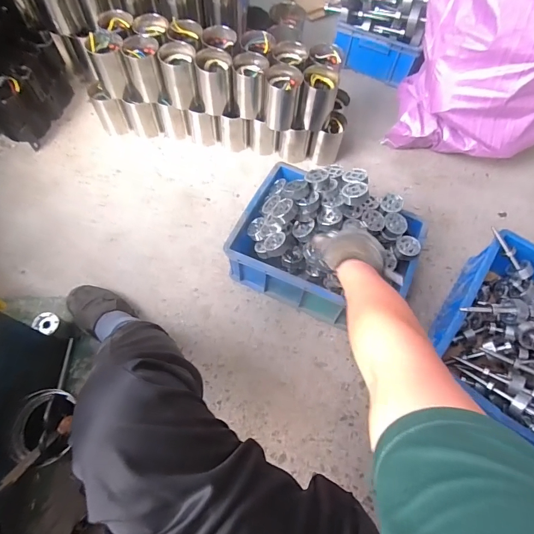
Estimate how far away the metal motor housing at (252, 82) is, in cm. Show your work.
Endpoints: (251, 51), (243, 119)
Physical size ≈ 18.2 cm
Size in the image = √((251 - 243)² + (119 - 51)²) = 68 px
Focal length ≈ 360 px
Distance from the camera = focal length × physical size / size in the image = 360 × 18.2 / 68 = 96.4 cm
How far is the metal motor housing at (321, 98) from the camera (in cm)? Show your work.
Endpoints: (318, 64), (315, 131)
Physical size ≈ 18.1 cm
Size in the image = √((318 - 315)² + (131 - 64)²) = 67 px
Distance from the camera = focal length × physical size / size in the image = 360 × 18.1 / 67 = 97.3 cm
